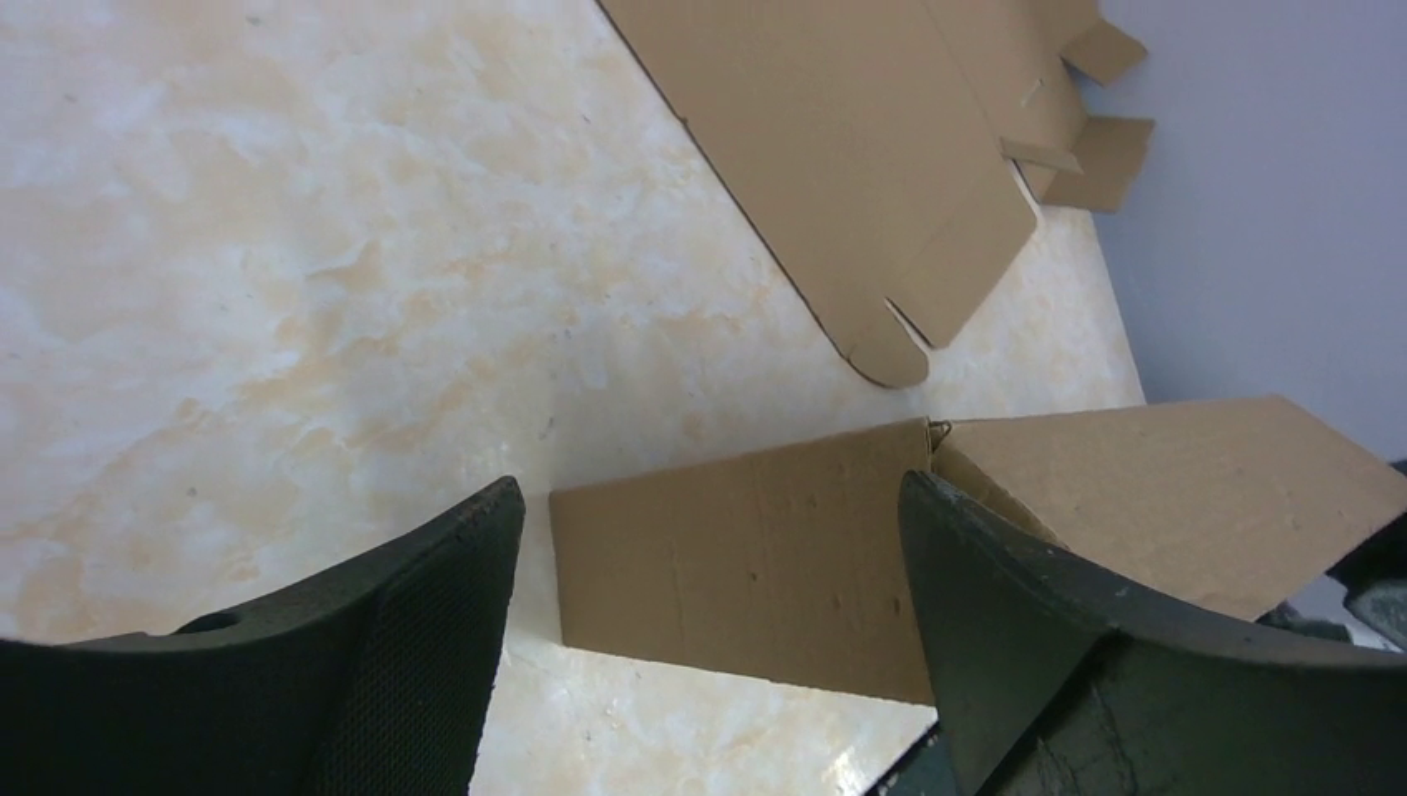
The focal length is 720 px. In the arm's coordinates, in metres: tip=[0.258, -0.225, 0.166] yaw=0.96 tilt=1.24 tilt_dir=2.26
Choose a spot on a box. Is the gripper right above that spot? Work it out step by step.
Box: at (730, 563)
Going straight down, the gripper lands at: (467, 538)
Gap right in the image: about 0.040 m
Gap up in the image: about -0.011 m
Image right, in the arm's axes = (cos(yaw), sin(yaw)) = (cos(0.96), sin(0.96)) = (0.574, 0.819)
Image up, in the arm's axes = (-sin(yaw), cos(yaw)) = (-0.819, 0.574)
Move = gap right * image right + gap up * image up = 0.040 * (0.574, 0.819) + (-0.011) * (-0.819, 0.574) = (0.032, 0.026) m
Target = tip + move = (0.258, -0.225) + (0.032, 0.026) = (0.290, -0.199) m
Length of the move = sqrt(0.032^2 + 0.026^2) = 0.041 m
Lined up (within 0.02 m)? 0.041 >= 0.02, so no
